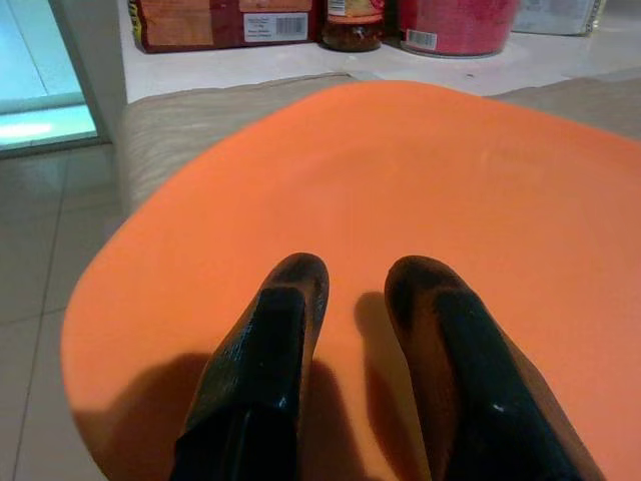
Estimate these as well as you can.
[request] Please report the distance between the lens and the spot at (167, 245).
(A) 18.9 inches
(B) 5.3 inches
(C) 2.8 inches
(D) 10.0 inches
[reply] (B)
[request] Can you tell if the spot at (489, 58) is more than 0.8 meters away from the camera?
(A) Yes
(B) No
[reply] (B)
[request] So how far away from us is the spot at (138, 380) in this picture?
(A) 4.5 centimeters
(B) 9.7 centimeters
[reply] (B)
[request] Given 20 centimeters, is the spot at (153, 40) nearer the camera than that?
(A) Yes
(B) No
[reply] (B)
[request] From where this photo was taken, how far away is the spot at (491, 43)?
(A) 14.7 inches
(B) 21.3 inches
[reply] (A)
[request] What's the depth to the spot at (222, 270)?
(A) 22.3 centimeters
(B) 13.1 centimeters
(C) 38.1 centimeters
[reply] (B)
